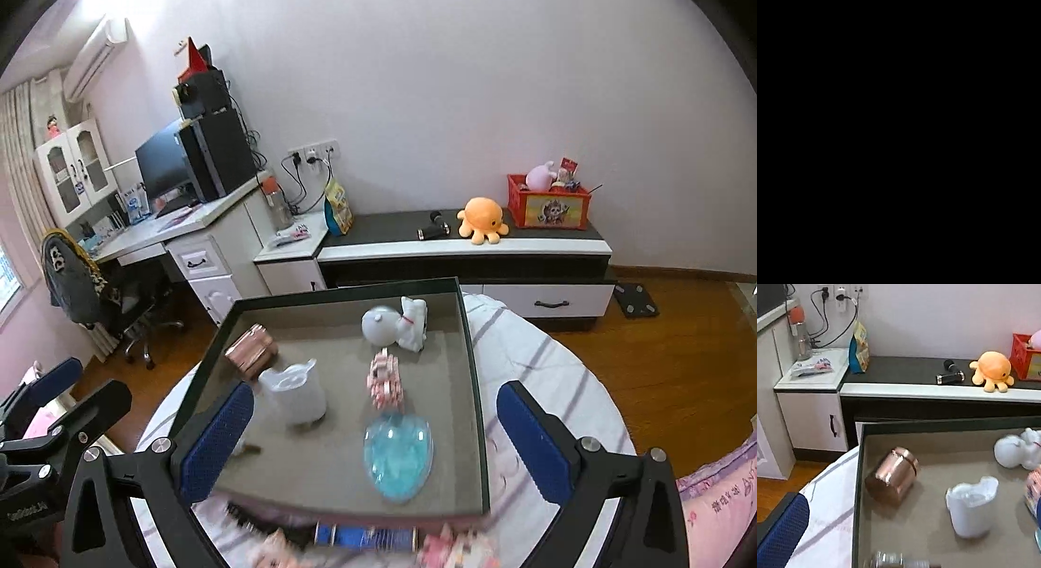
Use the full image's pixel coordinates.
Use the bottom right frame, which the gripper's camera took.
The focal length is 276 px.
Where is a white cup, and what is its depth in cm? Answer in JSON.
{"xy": [972, 509], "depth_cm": 25.1}
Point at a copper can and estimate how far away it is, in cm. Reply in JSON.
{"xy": [892, 480], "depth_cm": 28.6}
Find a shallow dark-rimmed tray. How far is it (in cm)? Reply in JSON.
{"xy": [858, 513], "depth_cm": 24.2}
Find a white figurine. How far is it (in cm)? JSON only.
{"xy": [1021, 449], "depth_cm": 33.3}
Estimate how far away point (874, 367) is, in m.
1.282
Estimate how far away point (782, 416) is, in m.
1.159
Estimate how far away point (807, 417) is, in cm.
115.3
